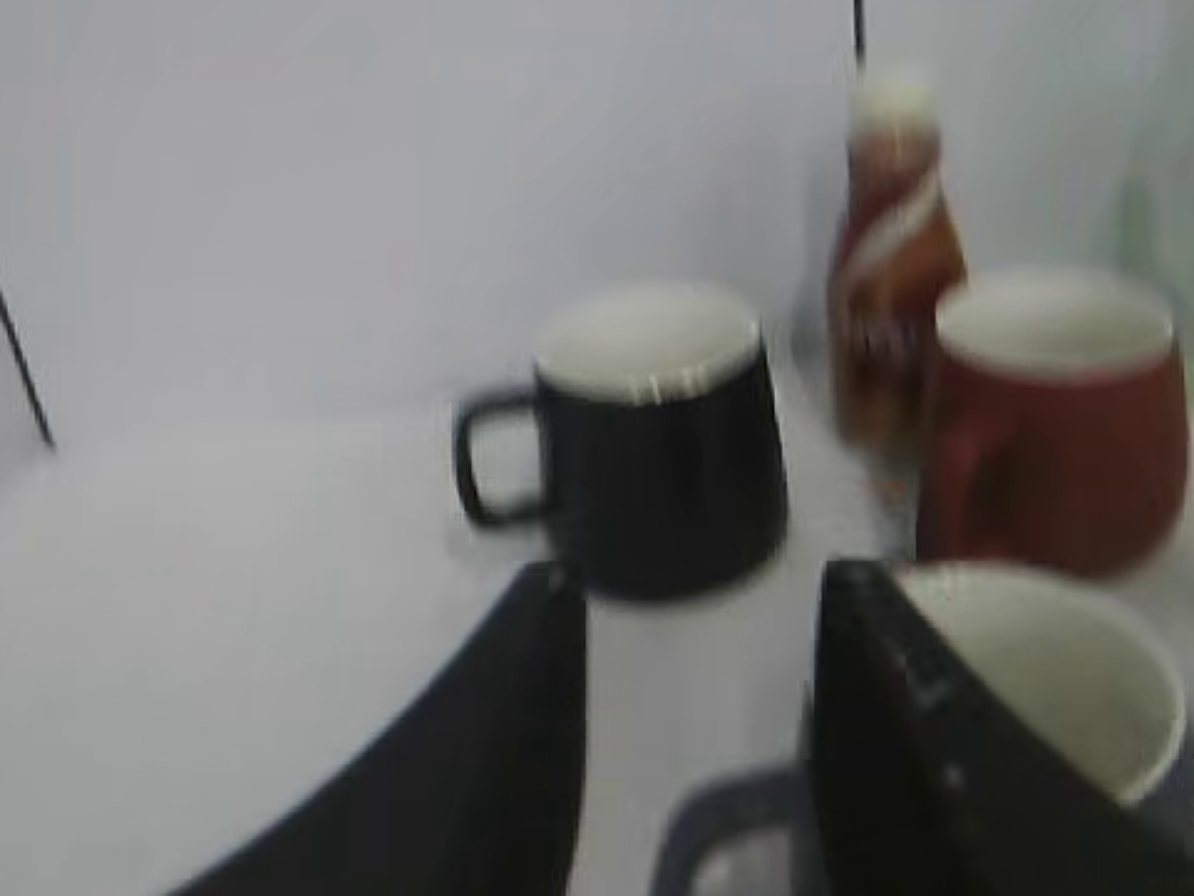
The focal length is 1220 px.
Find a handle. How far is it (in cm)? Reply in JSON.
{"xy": [500, 405], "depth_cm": 41.7}
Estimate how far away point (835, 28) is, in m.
0.53
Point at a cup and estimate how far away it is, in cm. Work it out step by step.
Location: (659, 500)
Endpoints: (454, 471), (776, 425)
Size in the image = sqrt((776 - 454)**2 + (471 - 425)**2) = 325 px
Actual size ~ 11.2 cm
Depth = focal length * actual size / size in the image = 1220 * 11.2 / 325 = 42.0 cm
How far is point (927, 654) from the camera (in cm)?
9.6
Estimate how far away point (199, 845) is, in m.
0.34
